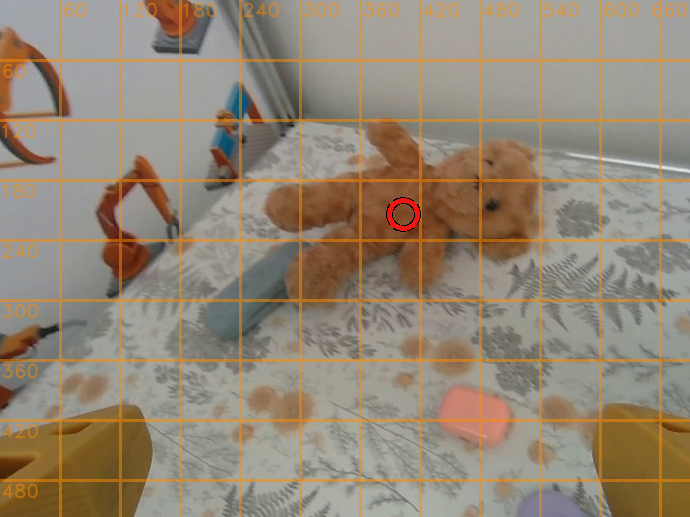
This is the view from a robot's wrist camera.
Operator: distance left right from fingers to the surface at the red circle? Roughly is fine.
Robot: Right: 4 cm
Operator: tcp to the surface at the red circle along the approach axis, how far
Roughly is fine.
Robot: 43 cm
